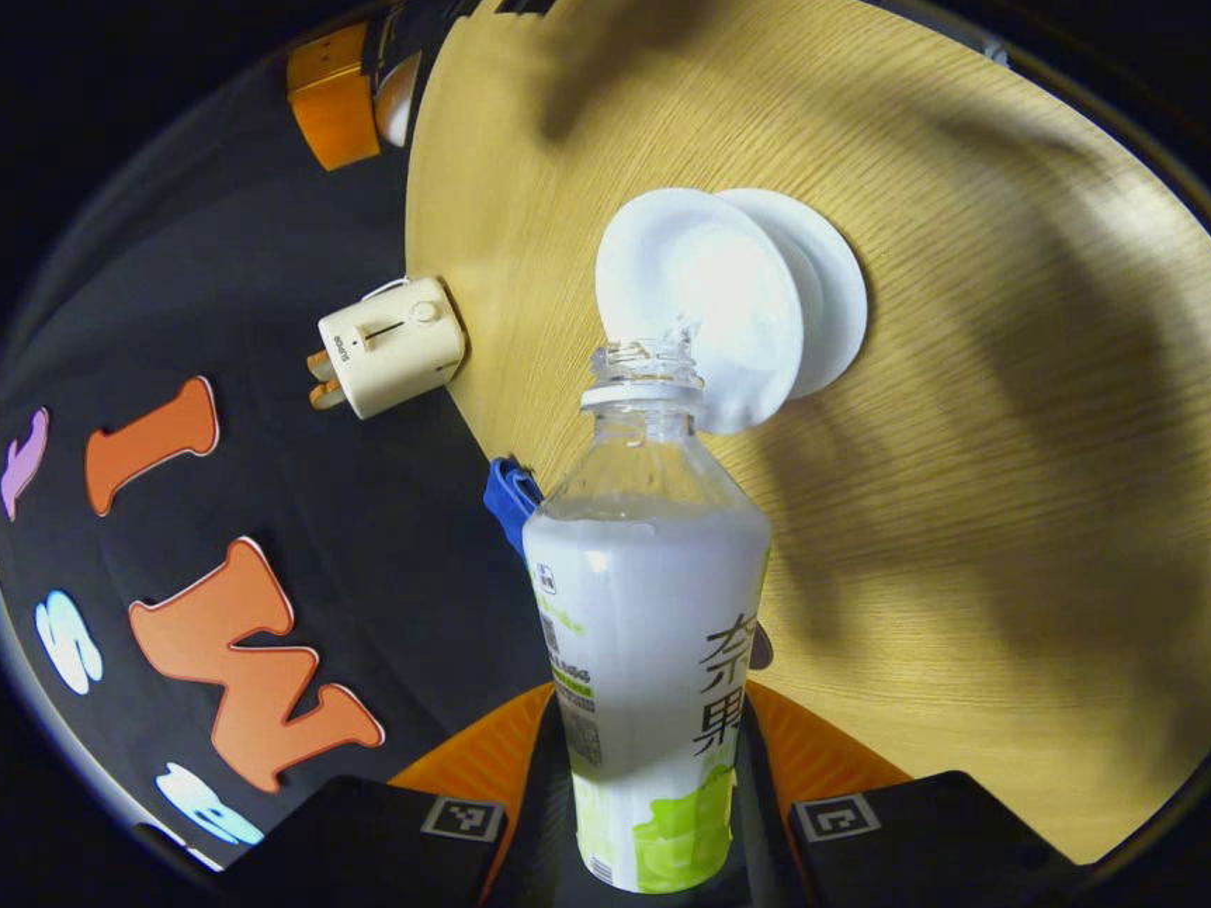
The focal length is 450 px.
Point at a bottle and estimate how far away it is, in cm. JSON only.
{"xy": [648, 530], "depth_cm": 8.5}
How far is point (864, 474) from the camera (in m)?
0.200
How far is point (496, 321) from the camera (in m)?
0.424
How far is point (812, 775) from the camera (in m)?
0.081
